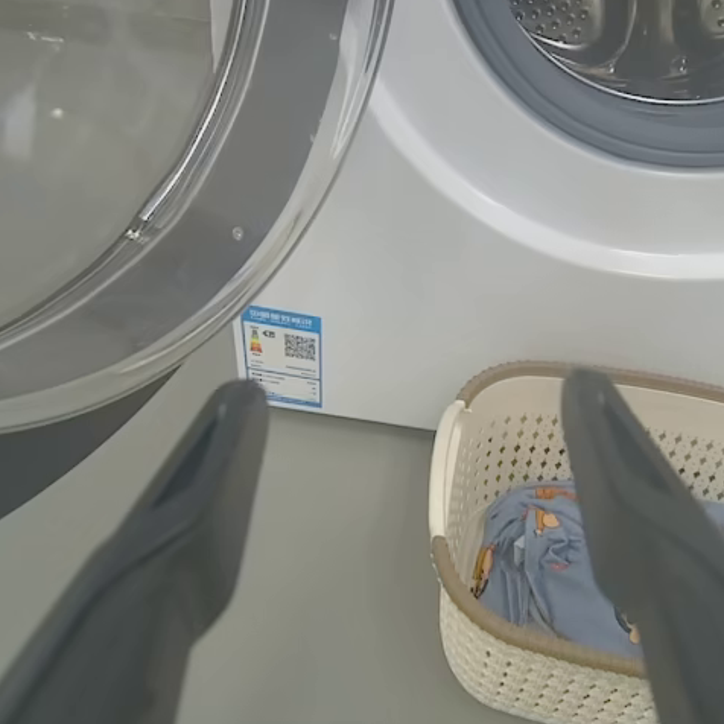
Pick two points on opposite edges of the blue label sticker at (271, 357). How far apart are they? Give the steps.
Physical span ~ 6.5 cm
Opposite edges: (242, 357), (320, 357)
Span in the image = 320 - 242 = 78 px
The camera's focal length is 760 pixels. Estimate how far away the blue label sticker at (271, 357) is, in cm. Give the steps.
Distance from the camera = focal length * physical span / span in the image = 760 * 6.5 / 78 = 63.3 cm
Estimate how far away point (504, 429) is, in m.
0.574
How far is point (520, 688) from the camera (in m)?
0.428
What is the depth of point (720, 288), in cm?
51.9
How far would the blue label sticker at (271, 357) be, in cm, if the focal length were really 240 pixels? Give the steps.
Distance from the camera = focal length * physical span / span in the image = 240 * 6.5 / 78 = 20.0 cm
